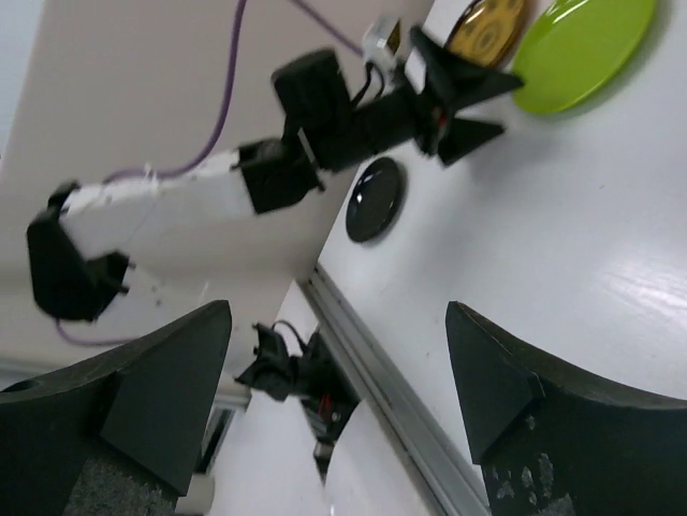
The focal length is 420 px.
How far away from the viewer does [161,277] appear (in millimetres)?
817

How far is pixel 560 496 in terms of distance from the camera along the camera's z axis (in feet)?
0.23

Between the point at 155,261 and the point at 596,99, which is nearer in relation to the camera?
the point at 596,99

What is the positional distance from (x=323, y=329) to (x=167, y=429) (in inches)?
24.44

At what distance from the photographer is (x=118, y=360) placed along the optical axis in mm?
88

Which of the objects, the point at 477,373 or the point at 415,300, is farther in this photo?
the point at 415,300

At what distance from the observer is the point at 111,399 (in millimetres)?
77

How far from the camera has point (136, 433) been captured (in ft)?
0.28

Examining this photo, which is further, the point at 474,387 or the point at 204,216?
the point at 204,216

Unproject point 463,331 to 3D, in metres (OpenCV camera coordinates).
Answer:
(0.033, 0.023, 0.125)

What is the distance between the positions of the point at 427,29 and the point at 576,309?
58.8cm

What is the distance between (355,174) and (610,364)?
0.58m

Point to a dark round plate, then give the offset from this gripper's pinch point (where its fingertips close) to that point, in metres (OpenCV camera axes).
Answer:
[376, 199], offset (0.044, -0.110, 0.545)

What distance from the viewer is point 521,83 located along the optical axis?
0.40 m

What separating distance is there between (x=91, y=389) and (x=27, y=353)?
91.3cm

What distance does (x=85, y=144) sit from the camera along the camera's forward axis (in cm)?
69.1

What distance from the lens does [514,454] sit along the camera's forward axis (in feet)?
0.28

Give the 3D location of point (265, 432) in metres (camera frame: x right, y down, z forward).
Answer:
(-0.170, 0.344, 0.814)
